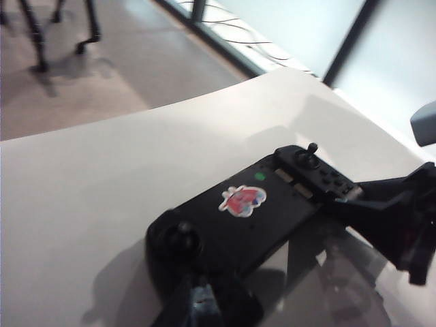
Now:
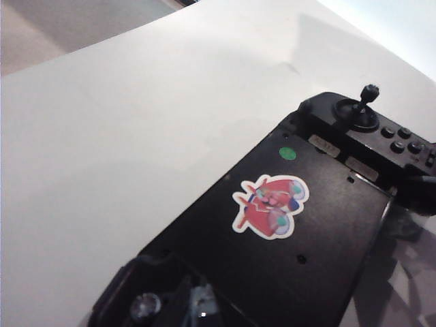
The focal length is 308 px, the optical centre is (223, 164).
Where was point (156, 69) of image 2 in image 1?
[200, 121]
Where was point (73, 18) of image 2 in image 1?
[159, 81]
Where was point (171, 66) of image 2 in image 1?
[210, 120]
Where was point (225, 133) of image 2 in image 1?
[232, 159]
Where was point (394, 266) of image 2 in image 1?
[322, 249]
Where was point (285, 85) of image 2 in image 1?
[281, 138]
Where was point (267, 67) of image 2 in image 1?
[272, 126]
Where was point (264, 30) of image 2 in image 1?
[277, 103]
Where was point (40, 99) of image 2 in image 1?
[138, 129]
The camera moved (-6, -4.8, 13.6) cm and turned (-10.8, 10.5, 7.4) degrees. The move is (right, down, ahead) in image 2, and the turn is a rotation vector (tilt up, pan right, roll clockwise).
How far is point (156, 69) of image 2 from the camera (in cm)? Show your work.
Match in image 1: (200, 121)
Lens distortion: small
With the camera's turn undone = (200, 121) rotated by (10.8, -10.5, -7.4) degrees = (130, 64)
Shift in x = 130 - 156 = -26 px
Pixels from centre = 130 - 223 = -93 px
Depth = (focal length · move right - pixels from centre · move ahead) / shift = (308 · (-6) - (-93) · 13.6) / (-26) = (-1848 - (-1264.8)) / (-26) = -583.2 / (-26) = 22.4 cm
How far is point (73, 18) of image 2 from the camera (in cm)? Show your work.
Match in image 1: (159, 81)
Lens distortion: small
With the camera's turn undone = (159, 81) rotated by (10.8, -10.5, -7.4) degrees = (74, 21)
Shift in y = 21 - 18 = 3 px, too small to triangulate
Depth ≈ 129.9 cm
